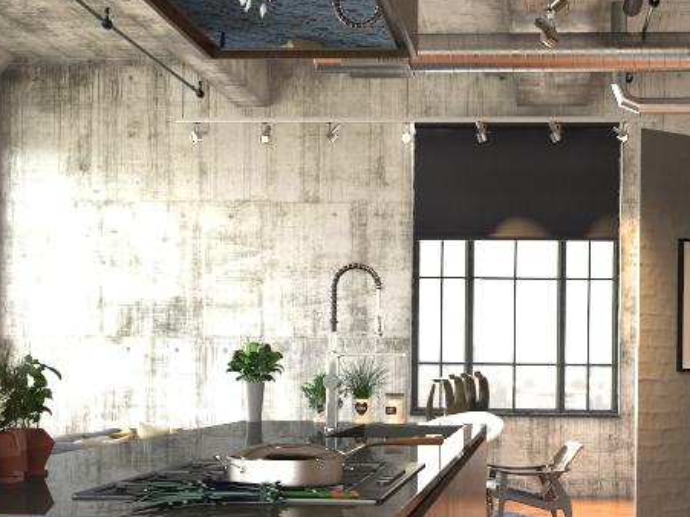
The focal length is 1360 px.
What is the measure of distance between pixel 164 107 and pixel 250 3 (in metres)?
13.5

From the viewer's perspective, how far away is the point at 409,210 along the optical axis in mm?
16487

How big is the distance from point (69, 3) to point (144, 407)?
495 centimetres

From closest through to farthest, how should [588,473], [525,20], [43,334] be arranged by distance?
[525,20] → [588,473] → [43,334]

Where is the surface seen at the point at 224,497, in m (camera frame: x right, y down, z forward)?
(-0.25, 0.50, 2.81)

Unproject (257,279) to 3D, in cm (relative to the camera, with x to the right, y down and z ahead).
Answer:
(-105, 26, 1668)

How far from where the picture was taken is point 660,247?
8922 millimetres

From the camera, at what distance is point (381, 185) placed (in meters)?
16.5

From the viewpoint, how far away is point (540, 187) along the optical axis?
16247 mm

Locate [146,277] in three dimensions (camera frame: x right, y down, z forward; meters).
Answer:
(-2.42, 0.25, 16.89)

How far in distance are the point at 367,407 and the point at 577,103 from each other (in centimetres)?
1005

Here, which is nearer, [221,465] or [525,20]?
[221,465]

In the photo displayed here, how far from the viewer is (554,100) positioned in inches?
628

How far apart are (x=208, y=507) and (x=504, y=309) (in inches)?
541

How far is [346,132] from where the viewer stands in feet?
54.7

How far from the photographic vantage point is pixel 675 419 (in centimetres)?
892

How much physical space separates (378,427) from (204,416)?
33.7 ft

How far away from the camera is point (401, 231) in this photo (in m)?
16.5

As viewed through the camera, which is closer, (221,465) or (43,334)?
(221,465)

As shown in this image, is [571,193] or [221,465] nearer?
[221,465]

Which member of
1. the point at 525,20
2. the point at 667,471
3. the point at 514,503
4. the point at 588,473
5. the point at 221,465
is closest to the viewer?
the point at 221,465

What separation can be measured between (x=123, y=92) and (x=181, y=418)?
4.05 metres

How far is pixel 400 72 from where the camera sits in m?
12.5
